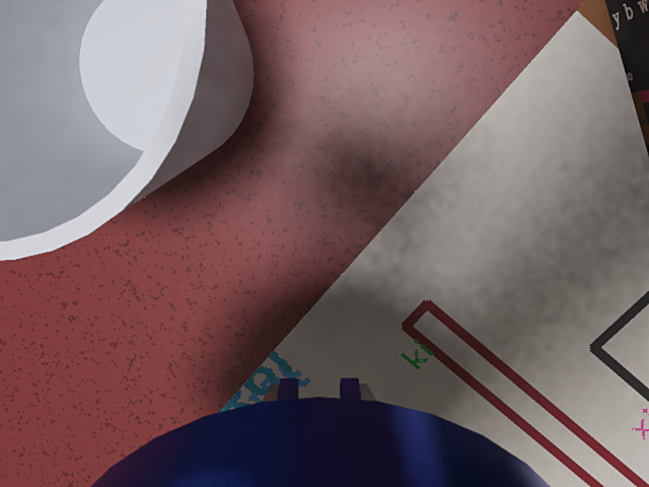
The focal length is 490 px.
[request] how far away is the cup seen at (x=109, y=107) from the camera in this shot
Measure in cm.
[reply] 14.6cm
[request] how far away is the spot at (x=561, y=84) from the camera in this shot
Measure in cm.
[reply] 13.7cm
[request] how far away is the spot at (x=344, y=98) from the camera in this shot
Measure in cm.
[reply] 14.4cm
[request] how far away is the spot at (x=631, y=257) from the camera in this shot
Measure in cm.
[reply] 14.5cm
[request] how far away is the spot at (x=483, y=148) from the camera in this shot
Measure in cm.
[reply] 14.2cm
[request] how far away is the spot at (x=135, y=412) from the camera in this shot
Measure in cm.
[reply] 17.2cm
